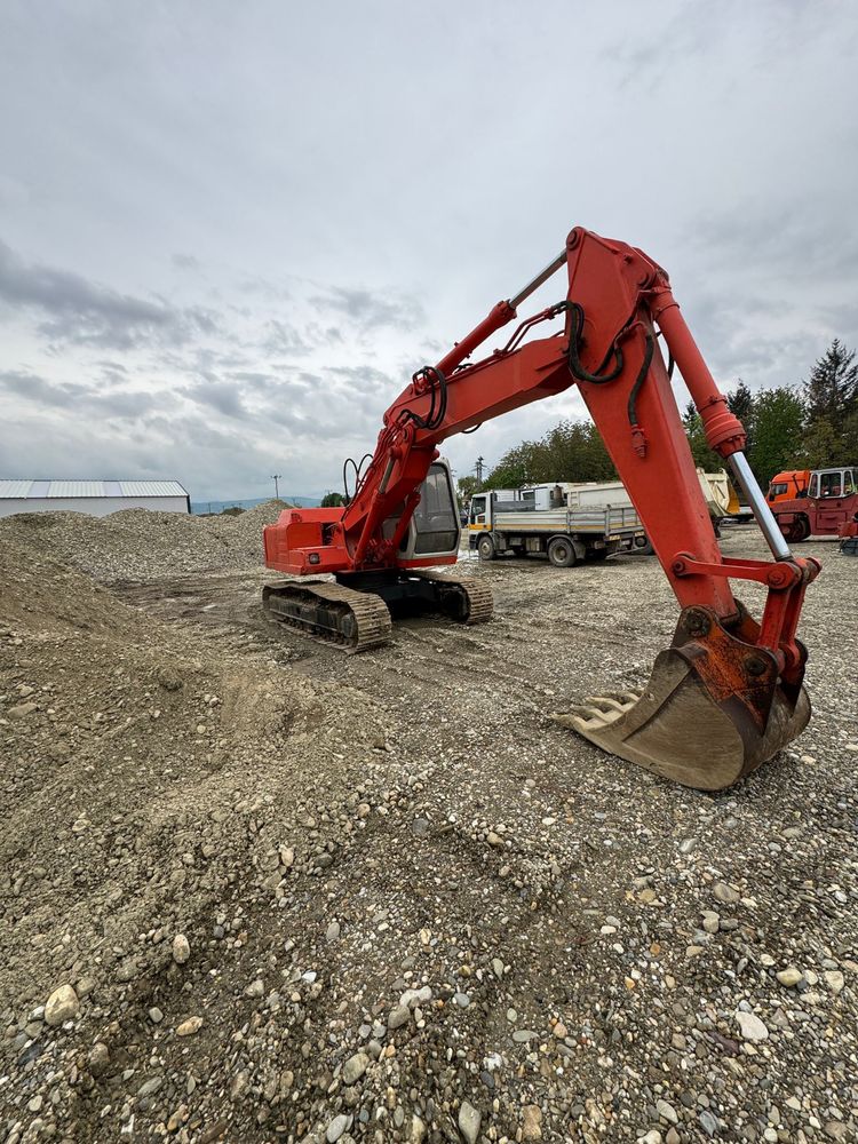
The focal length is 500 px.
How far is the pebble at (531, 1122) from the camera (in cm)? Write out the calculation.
Endpoints: (532, 1105), (532, 1140)
Real size ≈ 11.4 cm
Apparent size = 1140 - 1105 = 35 px
Depth = focal length * real size / apparent size = 500 * 11.4 / 35 = 162.9 cm
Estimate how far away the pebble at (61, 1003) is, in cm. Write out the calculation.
Endpoints: (61, 986), (61, 1025)
Real size ≈ 15.5 cm
Apparent size = 1025 - 986 = 39 px
Depth = focal length * real size / apparent size = 500 * 15.5 / 39 = 198.7 cm
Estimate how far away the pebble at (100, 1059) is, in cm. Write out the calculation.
Endpoints: (98, 1042), (98, 1076)
Real size ≈ 12.2 cm
Apparent size = 1076 - 1042 = 34 px
Depth = focal length * real size / apparent size = 500 * 12.2 / 34 = 179.4 cm
